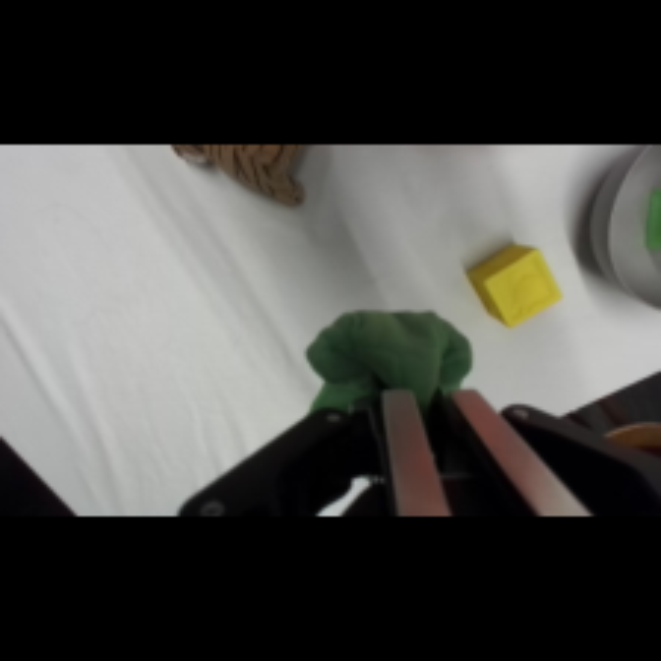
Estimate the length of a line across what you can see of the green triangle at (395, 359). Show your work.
Real span ≈ 6.7 cm
Endpoints: (311, 363), (470, 356)
Span in pixels = √((470 - 311)² + (363 - 356)²) = 159 px
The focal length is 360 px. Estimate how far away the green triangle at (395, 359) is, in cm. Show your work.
Depth = focal length × real span / span in pixels = 360 × 6.7 / 159 = 15.2 cm
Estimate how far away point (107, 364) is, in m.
0.419
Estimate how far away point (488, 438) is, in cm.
9.0
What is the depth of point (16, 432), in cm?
44.9
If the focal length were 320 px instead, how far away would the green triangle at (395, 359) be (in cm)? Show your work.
Depth = focal length × real span / span in pixels = 320 × 6.7 / 159 = 13.5 cm
